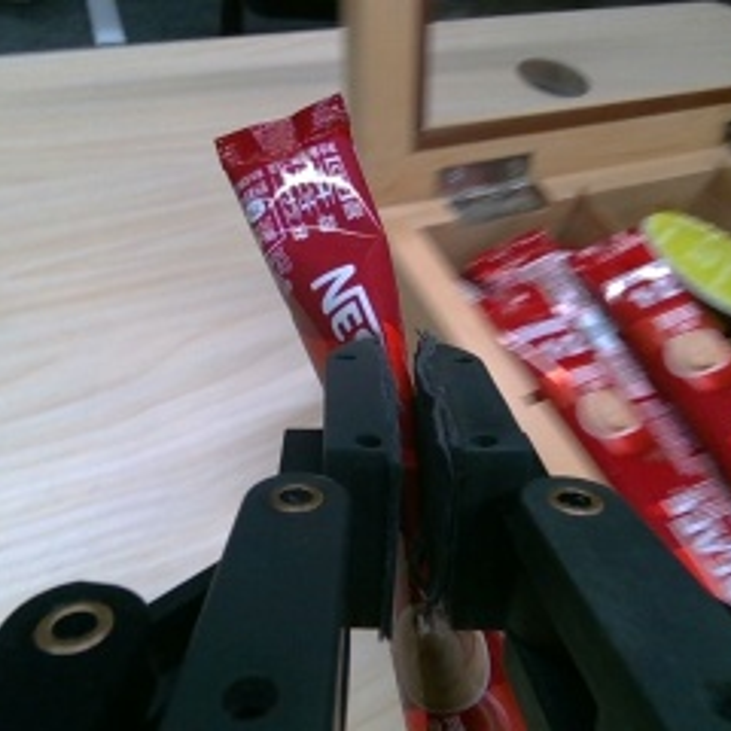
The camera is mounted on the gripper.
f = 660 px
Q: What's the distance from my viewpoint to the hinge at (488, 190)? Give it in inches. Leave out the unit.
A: 8.8
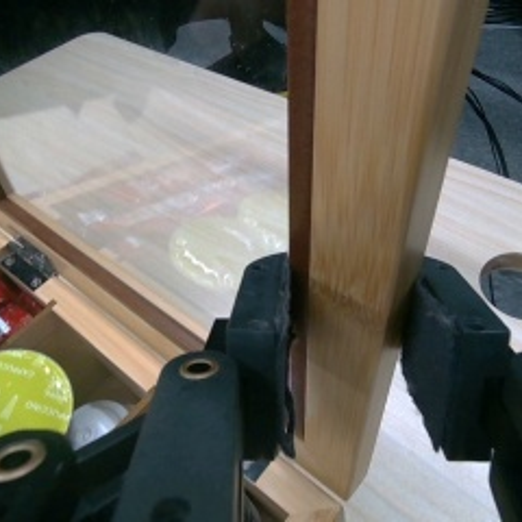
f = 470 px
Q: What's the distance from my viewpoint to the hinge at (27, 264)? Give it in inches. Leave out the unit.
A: 8.9
